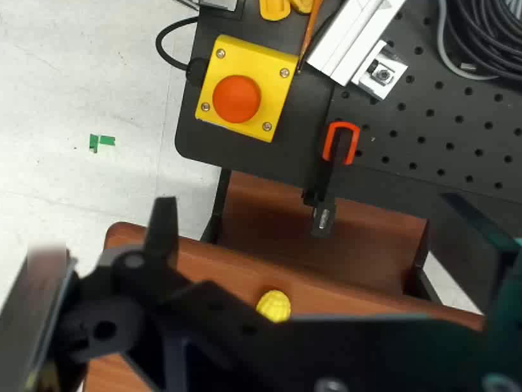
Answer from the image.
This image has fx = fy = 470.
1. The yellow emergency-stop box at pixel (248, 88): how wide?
8.0 centimeters
